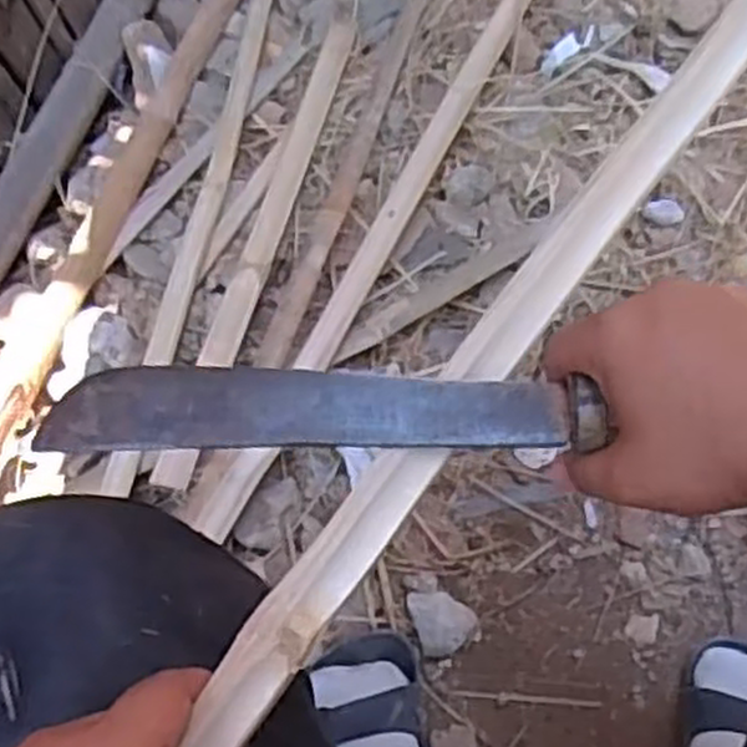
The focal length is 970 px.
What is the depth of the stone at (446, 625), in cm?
78.7
